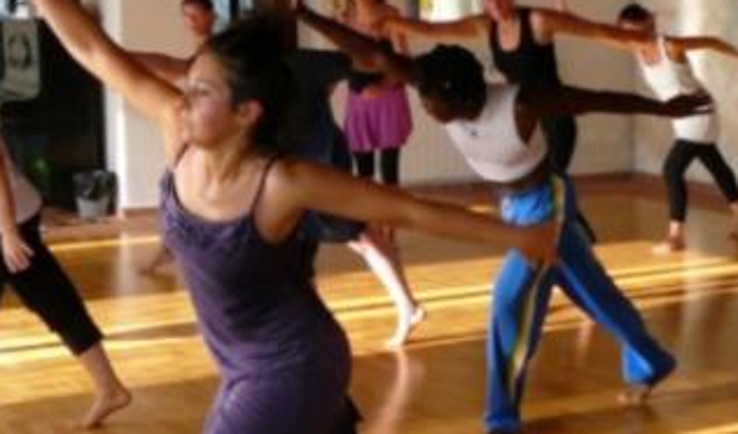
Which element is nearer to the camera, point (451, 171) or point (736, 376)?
point (736, 376)

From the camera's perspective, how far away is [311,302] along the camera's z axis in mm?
2847

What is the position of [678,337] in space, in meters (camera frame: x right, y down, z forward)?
(1.22, 0.47, 6.27)

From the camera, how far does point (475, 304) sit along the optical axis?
7059 mm

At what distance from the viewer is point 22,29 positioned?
34.9 ft

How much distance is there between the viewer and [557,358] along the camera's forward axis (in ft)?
19.4

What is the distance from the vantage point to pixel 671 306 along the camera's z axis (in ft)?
22.7

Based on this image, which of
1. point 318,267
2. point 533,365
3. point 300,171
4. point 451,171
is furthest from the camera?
point 451,171

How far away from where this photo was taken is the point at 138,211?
33.7 ft

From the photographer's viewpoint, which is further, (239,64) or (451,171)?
(451,171)

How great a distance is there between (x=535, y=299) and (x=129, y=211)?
5941 mm

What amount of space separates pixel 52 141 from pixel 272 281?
26.4 feet

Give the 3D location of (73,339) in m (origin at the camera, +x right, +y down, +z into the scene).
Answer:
(-0.91, 0.38, 5.01)

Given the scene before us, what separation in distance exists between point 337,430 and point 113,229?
6750 mm

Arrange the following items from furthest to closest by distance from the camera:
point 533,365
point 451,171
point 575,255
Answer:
point 451,171
point 533,365
point 575,255

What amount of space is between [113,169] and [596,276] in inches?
241

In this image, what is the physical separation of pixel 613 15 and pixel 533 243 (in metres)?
9.27

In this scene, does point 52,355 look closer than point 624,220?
Yes

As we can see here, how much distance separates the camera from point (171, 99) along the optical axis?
3.08 metres

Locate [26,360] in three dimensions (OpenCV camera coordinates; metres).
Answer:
(-1.28, 0.54, 6.14)

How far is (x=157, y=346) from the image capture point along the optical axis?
6.35 metres

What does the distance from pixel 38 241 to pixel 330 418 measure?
2.23m

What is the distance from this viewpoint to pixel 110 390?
16.9 feet
